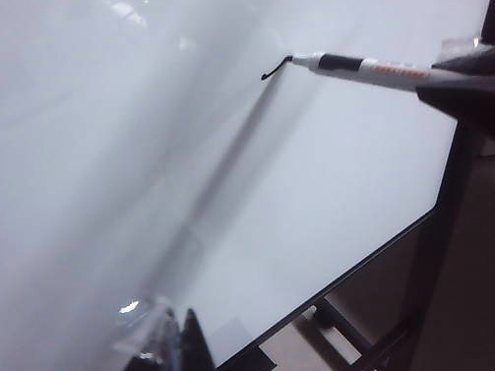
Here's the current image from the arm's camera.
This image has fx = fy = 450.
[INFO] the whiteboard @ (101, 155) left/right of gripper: Left
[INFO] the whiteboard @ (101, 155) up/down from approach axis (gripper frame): Down by 0.054 m
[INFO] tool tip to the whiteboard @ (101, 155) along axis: 0.166 m
